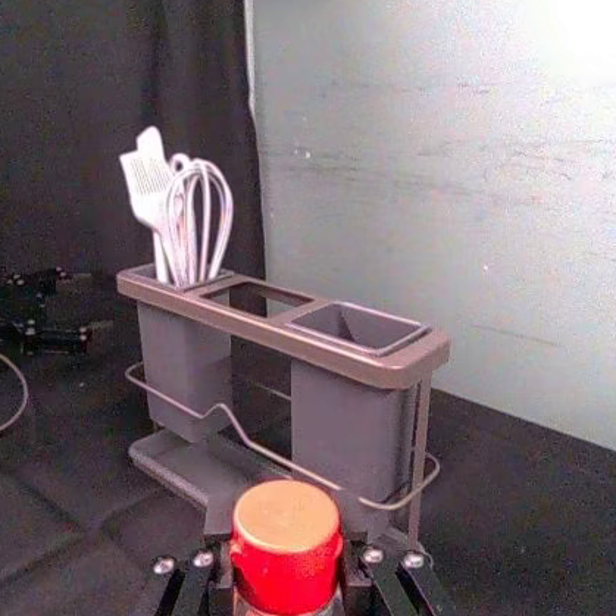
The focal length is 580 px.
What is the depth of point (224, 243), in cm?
39.9
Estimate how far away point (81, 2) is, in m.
0.849
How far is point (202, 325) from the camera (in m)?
0.400
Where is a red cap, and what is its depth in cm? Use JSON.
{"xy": [288, 537], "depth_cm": 13.3}
